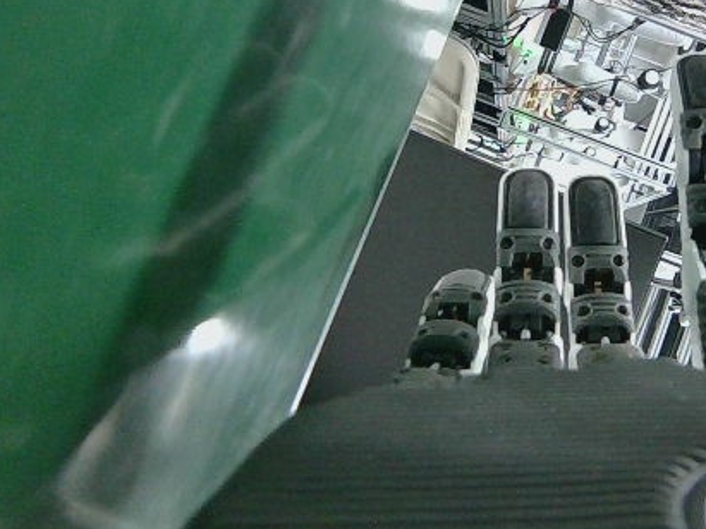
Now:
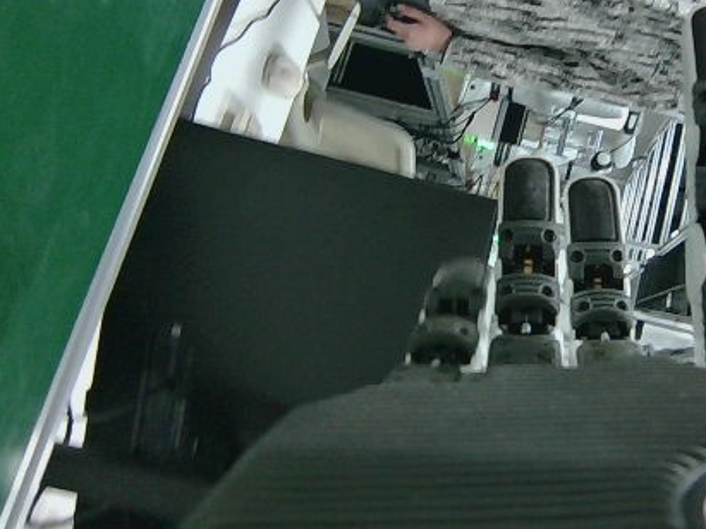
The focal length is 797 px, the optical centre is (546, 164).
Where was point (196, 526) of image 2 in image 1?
on the gripper
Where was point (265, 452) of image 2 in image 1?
on the gripper
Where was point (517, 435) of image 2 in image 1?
on the gripper
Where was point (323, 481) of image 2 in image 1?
on the gripper
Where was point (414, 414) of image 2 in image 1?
on the gripper
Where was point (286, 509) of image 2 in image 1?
on the gripper
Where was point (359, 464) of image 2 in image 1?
on the gripper
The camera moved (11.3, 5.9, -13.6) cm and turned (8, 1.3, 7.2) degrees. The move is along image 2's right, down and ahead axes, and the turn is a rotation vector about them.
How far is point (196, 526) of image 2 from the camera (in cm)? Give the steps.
Same point in image 1: it moves with the camera, so can't triangulate
Depth by eye ≈ 9.8 cm
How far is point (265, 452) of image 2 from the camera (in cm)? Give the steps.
Same point in image 1: it moves with the camera, so can't triangulate
Depth by eye ≈ 10.7 cm
